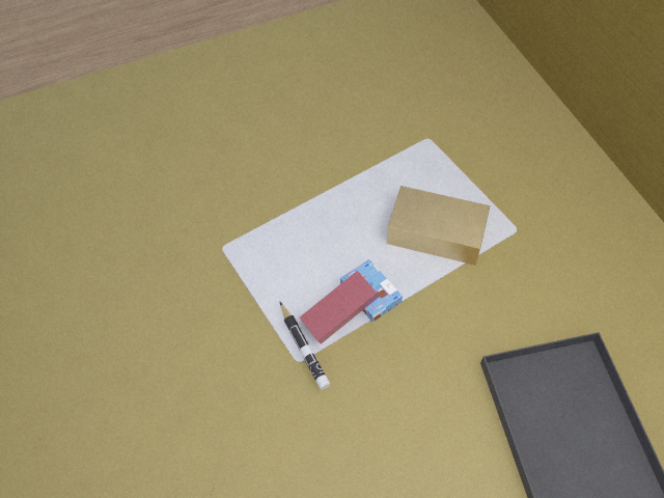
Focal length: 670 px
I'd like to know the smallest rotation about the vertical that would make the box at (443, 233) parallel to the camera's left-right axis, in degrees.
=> 17
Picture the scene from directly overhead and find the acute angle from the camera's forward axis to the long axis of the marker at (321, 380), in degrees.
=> 25
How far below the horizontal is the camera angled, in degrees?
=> 58
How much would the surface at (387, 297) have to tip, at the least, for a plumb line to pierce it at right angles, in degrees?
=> 1
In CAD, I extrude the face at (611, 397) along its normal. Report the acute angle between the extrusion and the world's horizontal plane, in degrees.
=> 89
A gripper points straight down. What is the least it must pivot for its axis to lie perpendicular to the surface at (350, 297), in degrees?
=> 14
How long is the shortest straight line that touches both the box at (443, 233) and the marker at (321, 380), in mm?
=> 186
